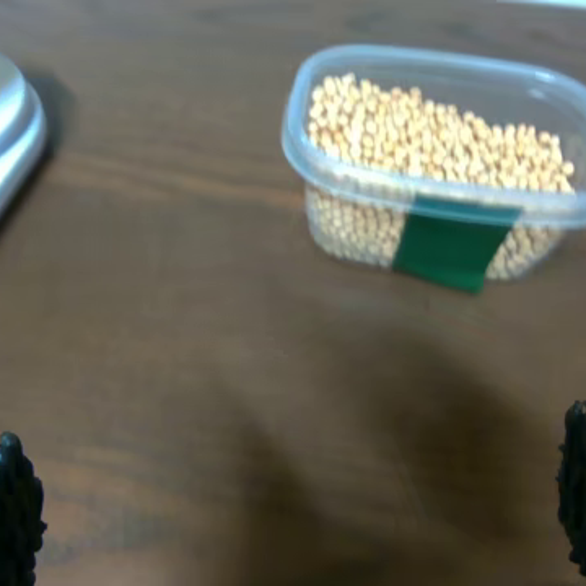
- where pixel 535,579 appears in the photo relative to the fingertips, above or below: below
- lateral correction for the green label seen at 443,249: right
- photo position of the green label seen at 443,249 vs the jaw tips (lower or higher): higher
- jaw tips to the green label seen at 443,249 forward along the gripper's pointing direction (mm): 170
